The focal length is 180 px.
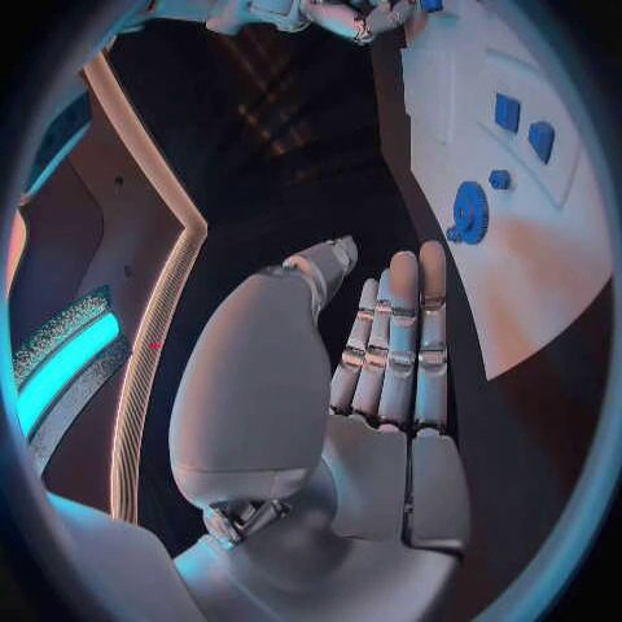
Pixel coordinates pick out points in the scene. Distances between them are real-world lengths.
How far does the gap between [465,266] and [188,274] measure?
195.4cm

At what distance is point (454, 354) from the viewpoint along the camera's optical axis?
0.847ft

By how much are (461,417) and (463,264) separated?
20.4 centimetres

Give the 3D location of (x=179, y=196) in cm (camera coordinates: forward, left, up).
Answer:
(135.7, 138.2, 95.8)

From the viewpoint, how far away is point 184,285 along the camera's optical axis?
1.429 metres

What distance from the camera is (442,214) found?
0.240 metres

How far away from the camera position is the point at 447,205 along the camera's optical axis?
0.213m

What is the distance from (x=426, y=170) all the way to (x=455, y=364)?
0.981 ft

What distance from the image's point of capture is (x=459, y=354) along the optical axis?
239 mm

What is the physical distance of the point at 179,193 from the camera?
1355 mm

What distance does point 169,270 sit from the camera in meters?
1.304

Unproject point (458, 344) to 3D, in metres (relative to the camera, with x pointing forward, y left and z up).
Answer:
(0.244, -0.253, -0.045)

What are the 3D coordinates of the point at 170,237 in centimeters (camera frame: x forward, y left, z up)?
(130.4, 137.1, 57.1)

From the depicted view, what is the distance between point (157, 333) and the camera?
3.961ft

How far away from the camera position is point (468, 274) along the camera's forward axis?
0.619 feet
